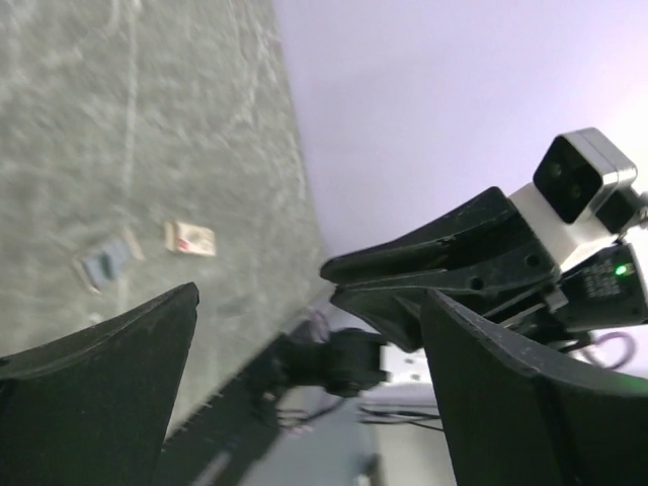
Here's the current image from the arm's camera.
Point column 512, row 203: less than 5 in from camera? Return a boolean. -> False
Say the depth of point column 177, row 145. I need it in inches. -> 17.6 in.
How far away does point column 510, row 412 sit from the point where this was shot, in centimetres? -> 7.6 cm.
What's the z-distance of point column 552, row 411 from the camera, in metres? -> 0.062 m.
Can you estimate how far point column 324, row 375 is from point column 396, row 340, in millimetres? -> 322 mm.
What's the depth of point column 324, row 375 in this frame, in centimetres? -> 54.0 cm.
